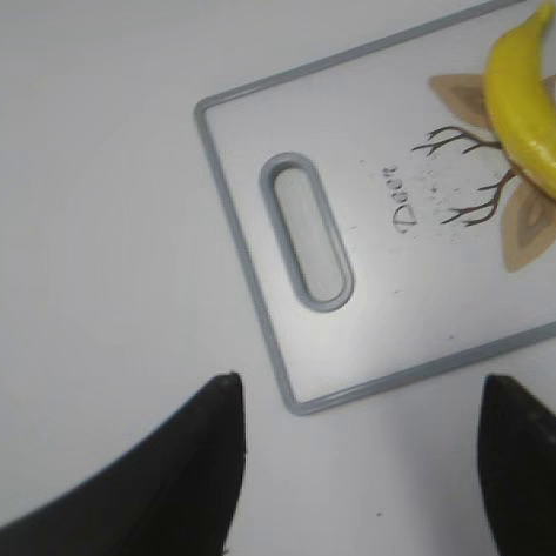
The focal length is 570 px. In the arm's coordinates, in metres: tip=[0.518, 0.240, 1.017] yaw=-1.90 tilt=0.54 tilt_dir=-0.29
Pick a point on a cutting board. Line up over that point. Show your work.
Cutting board: pixel (403, 261)
Spot straight below the gripper: (365, 389)
Offset right in the image ≈ 0.024 m
Offset up in the image ≈ 0.080 m
Image right, in the arm's axes = (cos(yaw), sin(yaw)) = (cos(-1.90), sin(-1.90)) = (-0.323, -0.946)
Image up, in the arm's axes = (-sin(yaw), cos(yaw)) = (0.946, -0.323)
Move = offset right · image right + offset up · image up = 0.024 · (-0.323, -0.946) + 0.080 · (0.946, -0.323) = (0.068, -0.049) m
Target = tip + move = (0.518, 0.240) + (0.068, -0.049) = (0.586, 0.191) m
Distance to move = √(0.068² + (-0.049)²) = 0.084 m
Lined up before the move (within 0.02 m)? 0.084 ≥ 0.02, so no
